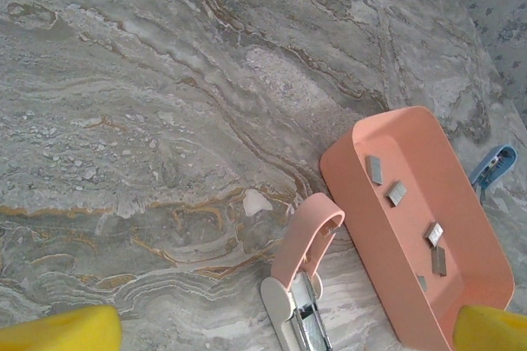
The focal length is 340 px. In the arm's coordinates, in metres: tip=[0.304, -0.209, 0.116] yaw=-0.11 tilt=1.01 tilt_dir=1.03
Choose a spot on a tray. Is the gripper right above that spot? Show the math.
Tray: pixel (383, 257)
Going straight down, the gripper lands at: (175, 337)
Gap right in the image ~ 0.130 m
Gap up in the image ~ 0.055 m
Image right, in the arm's axes = (cos(yaw), sin(yaw)) = (cos(-0.11), sin(-0.11)) = (0.994, -0.110)
Image up, in the arm's axes = (-sin(yaw), cos(yaw)) = (0.110, 0.994)
Move = gap right * image right + gap up * image up = 0.130 * (0.994, -0.110) + 0.055 * (0.110, 0.994) = (0.135, 0.040) m
Target = tip + move = (0.304, -0.209) + (0.135, 0.040) = (0.439, -0.169) m
Length of the move = sqrt(0.135**2 + 0.040**2) = 0.141 m
Lined up (within 0.02 m)? 0.141 >= 0.02, so no
